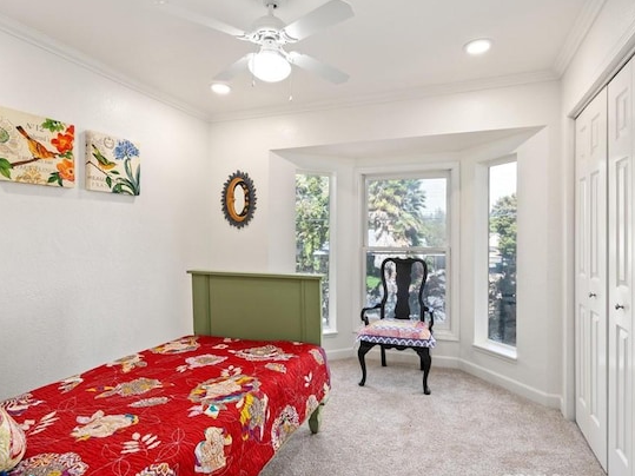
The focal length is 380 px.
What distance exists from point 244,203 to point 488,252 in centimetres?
240

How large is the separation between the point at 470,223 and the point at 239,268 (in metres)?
2.30

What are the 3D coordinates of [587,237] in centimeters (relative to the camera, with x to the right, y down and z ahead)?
(166, 0, 221)

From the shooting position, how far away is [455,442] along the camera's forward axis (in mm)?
2268

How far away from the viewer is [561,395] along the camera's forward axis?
8.59 ft

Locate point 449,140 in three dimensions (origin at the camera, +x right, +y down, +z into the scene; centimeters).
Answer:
(117, -86, 326)

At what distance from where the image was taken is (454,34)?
2284 mm

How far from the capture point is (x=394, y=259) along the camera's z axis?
3.77 meters

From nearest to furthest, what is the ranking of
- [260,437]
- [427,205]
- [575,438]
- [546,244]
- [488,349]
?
[260,437]
[575,438]
[546,244]
[488,349]
[427,205]

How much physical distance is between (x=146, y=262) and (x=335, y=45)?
224 centimetres

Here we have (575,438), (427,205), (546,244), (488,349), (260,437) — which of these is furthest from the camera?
(427,205)

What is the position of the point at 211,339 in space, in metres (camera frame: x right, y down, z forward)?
(-0.74, 0.71, 2.67)

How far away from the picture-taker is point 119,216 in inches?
117

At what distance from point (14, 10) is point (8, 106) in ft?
1.72

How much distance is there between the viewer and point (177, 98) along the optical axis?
3.46 metres

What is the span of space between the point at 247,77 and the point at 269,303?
178 cm

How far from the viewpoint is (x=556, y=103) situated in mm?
2688

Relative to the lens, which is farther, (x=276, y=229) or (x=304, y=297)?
(x=276, y=229)

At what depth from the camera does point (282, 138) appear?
3664mm

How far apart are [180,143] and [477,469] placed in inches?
135

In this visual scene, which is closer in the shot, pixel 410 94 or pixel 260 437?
pixel 260 437

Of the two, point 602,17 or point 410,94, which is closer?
point 602,17

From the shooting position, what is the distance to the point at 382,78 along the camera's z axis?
2.94 m
